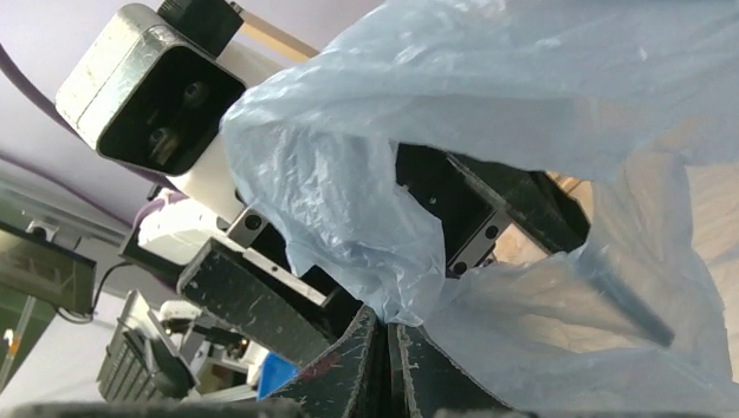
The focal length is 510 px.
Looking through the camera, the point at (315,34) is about 70.6 centimeters away.
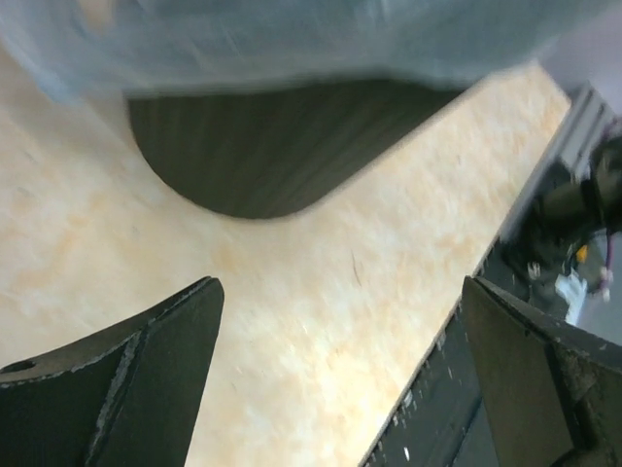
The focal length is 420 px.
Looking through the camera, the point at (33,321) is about 25.6 centimeters away.
